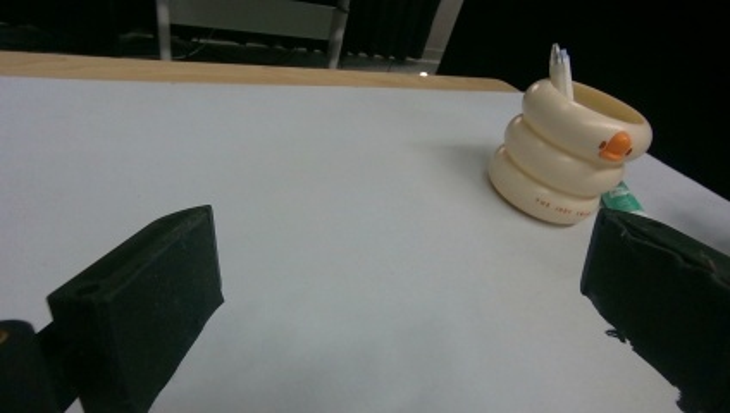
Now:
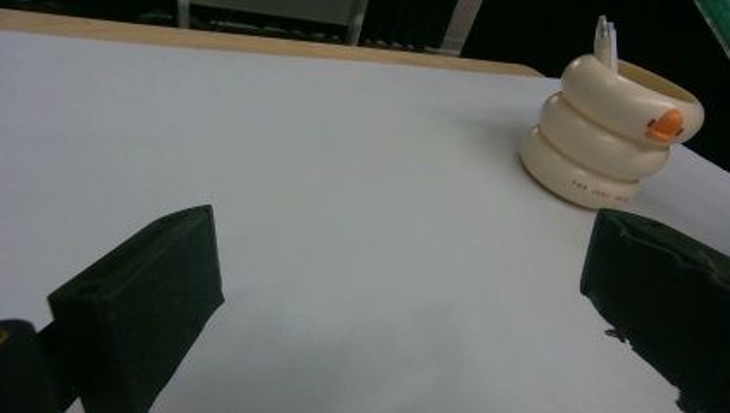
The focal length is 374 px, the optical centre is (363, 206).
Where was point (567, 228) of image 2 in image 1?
[534, 242]
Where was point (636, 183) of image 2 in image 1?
[595, 198]
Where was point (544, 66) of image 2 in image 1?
[517, 79]
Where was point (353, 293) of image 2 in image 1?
[324, 322]
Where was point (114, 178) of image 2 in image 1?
[92, 220]
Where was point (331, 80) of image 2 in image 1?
[306, 107]
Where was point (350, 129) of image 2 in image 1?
[323, 157]
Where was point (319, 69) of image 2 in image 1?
[294, 97]
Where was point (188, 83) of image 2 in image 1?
[165, 119]
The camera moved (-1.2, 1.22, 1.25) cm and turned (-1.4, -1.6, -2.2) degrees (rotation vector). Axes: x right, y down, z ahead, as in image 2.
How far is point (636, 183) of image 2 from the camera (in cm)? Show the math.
In image 1: (595, 198)
Lens distortion: small
Without the rotation = (595, 198) rotated by (1.4, 1.6, 2.2) degrees = (610, 198)
Shift in x = 610 − 636 = -26 px
Pixels from centre = 610 − 363 = 247 px
Depth = (focal length × move right − pixels from centre × move ahead) / shift = (374 × (-1.2) − 247 × 1.25) / (-26) = (-448.8 − 308.75) / (-26) = -757.55 / (-26) = 29.1 cm
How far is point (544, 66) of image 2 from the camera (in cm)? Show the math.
In image 1: (517, 79)
Lens distortion: small
Without the rotation = (517, 79) rotated by (1.4, 1.6, 2.2) degrees = (536, 73)
Shift in x = 536 − 544 = -8 px, too small to triangulate
Depth ≈ 115.9 cm
